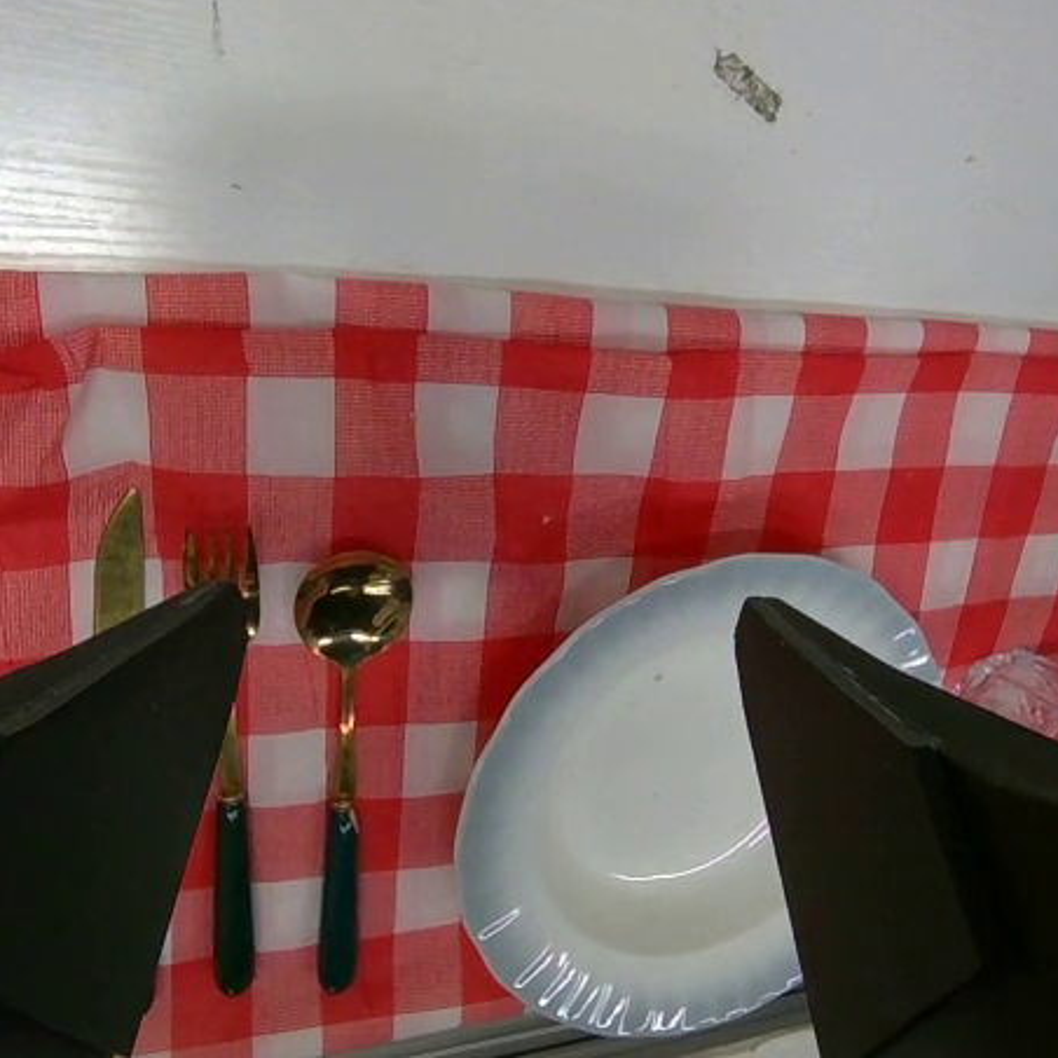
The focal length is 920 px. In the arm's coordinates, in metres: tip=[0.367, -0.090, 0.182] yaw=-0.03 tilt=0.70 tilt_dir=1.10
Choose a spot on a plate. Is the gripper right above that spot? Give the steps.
Plate: pixel (623, 904)
Where the gripper would land: (339, 436)
Error right in the image ≈ 0.106 m
Error up in the image ≈ -0.201 m
Image right, in the arm's axes = (cos(yaw), sin(yaw)) = (cos(-0.03), sin(-0.03)) = (1.000, -0.030)
Image up, in the arm's axes = (-sin(yaw), cos(yaw)) = (0.030, 1.000)
Move = error right * image right + error up * image up = 0.106 * (1.000, -0.030) + (-0.201) * (0.030, 1.000) = (0.100, -0.204) m
Target = tip + move = (0.367, -0.090) + (0.100, -0.204) = (0.467, -0.294) m
Length of the move = sqrt(0.100^2 + (-0.204)^2) = 0.227 m
Lined up (within 0.02 m)? 0.227 >= 0.02, so no
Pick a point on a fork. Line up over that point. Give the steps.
Fork: pixel (211, 560)
Where the gripper would land: (339, 436)
Error right in the image ≈ -0.042 m
Error up in the image ≈ -0.039 m
Image right, in the arm's axes = (cos(yaw), sin(yaw)) = (cos(-0.03), sin(-0.03)) = (1.000, -0.030)
Image up, in the arm's axes = (-sin(yaw), cos(yaw)) = (0.030, 1.000)
Move = error right * image right + error up * image up = -0.042 * (1.000, -0.030) + (-0.039) * (0.030, 1.000) = (-0.043, -0.038) m
Target = tip + move = (0.367, -0.090) + (-0.043, -0.038) = (0.324, -0.128) m
Length of the move = sqrt((-0.043)^2 + (-0.038)^2) = 0.057 m
Lined up to begin with (within 0.02 m)? 0.057 >= 0.02, so no
